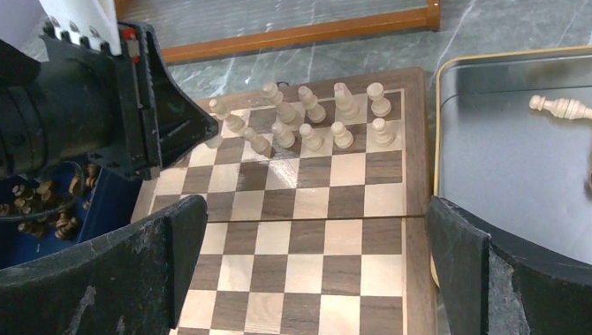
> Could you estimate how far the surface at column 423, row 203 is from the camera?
28.9 cm
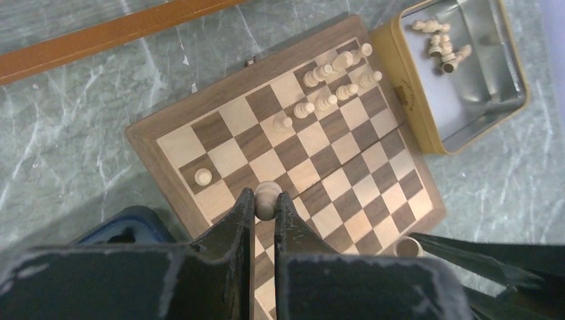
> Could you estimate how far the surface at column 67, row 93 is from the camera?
26.3 cm
